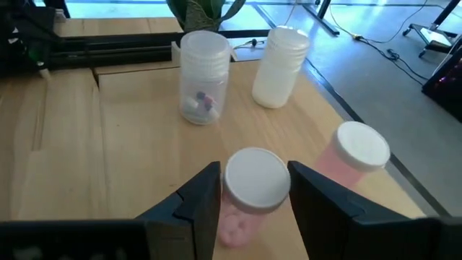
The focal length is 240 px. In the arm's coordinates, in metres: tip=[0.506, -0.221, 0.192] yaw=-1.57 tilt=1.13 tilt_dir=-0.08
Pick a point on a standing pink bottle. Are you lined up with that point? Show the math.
Standing pink bottle: pixel (245, 217)
Where the gripper would land if lowered vertically: (258, 170)
Offset right in the picture ≈ -0.007 m
Offset up in the picture ≈ -0.023 m
Picture right, in the arm's axes = (cos(yaw), sin(yaw)) = (cos(-1.57), sin(-1.57)) = (0.001, -1.000)
Picture up, in the arm's axes = (-sin(yaw), cos(yaw)) = (1.000, 0.001)
Move = offset right × picture right + offset up × picture up = -0.007 × (0.001, -1.000) + (-0.023) × (1.000, 0.001) = (-0.023, 0.007) m
New position = tip + move = (0.506, -0.221) + (-0.023, 0.007) = (0.483, -0.214) m
Length of the move = √((-0.023)² + 0.007²) = 0.024 m
Lined up (within 0.02 m)? 0.024 ≥ 0.02, so no
